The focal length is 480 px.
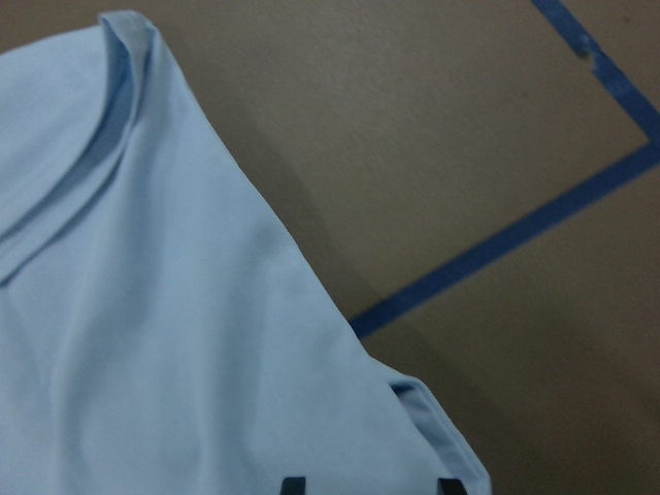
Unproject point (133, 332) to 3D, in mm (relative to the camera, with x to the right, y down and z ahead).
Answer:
(-90, 39, 216)

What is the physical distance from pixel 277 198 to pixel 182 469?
4.86 inches

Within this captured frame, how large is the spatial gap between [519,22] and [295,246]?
0.476ft

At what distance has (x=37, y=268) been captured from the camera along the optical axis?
23.7 cm

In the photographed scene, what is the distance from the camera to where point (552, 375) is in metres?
0.186

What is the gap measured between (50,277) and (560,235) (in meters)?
0.237

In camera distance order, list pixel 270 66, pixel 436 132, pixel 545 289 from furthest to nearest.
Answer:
pixel 270 66 → pixel 436 132 → pixel 545 289

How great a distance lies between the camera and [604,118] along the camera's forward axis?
7.95 inches

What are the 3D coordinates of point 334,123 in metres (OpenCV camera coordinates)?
(0.002, -0.058, 0.225)

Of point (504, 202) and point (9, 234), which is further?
point (9, 234)

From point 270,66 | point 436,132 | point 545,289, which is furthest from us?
point 270,66

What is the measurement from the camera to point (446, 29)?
0.224m

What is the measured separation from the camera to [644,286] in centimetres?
18.6

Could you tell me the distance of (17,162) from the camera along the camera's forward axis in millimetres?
254

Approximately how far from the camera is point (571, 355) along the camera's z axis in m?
0.186

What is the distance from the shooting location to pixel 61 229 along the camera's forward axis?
9.37 inches

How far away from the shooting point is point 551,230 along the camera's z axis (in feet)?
0.647

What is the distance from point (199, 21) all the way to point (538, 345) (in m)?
0.228

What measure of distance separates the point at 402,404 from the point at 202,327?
9.0cm

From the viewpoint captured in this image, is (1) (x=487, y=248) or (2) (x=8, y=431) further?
(2) (x=8, y=431)

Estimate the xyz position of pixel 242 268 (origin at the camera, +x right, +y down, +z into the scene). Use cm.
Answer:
(-3.9, 1.0, 20.7)

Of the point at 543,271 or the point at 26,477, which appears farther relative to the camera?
the point at 26,477

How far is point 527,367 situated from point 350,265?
0.271 ft
